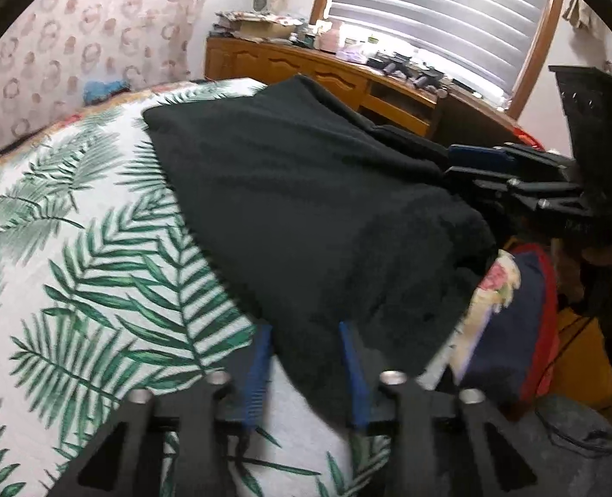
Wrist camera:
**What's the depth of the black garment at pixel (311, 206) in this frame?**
about 7.2 inches

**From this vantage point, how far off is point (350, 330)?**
about 4.3 inches

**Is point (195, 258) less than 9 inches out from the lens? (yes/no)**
yes

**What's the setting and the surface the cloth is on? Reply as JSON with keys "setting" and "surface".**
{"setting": "indoor room, looks like a bedroom", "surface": "white sheet with green leaf print"}

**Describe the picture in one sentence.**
A black garment lies on a leaf-patterned sheet with gripper fingers in the foreground, another black gripper at the right holding or touching the cloth, and a cluttered wooden cabinet below a window with blinds in the background.

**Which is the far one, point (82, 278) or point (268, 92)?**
point (268, 92)

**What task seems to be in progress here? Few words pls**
handling or folding a black garment

